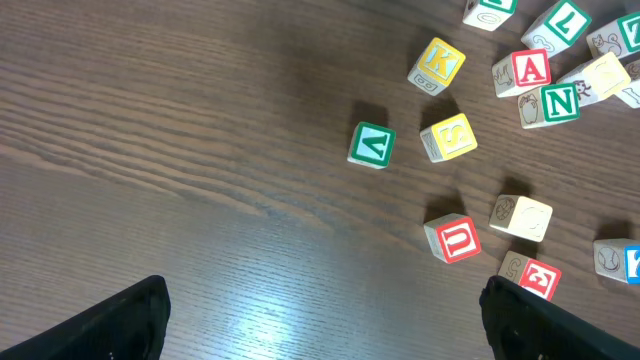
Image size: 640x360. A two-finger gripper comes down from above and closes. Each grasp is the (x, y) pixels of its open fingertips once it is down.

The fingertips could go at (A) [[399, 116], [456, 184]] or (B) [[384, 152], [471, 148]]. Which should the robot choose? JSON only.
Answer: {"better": "A", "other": "blocked"}

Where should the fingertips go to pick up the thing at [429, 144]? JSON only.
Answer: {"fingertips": [[401, 156], [485, 128]]}

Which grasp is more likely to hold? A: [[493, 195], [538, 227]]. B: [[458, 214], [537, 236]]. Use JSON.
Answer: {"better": "A", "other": "blocked"}

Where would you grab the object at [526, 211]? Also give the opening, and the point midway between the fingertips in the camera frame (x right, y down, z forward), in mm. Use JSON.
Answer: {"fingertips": [[474, 202], [552, 229]], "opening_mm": 73, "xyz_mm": [166, 30, 281]}

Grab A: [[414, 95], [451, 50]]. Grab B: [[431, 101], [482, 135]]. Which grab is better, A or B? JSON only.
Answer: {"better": "A", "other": "finger_hits_object"}

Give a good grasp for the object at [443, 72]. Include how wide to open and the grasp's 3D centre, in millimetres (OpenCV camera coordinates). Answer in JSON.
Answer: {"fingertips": [[405, 54], [455, 89]], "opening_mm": 54, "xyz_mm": [94, -96, 282]}

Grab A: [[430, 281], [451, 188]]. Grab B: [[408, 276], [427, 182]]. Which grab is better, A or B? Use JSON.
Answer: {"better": "A", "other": "slips"}

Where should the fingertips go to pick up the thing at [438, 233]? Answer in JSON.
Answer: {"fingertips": [[408, 249], [485, 225]]}

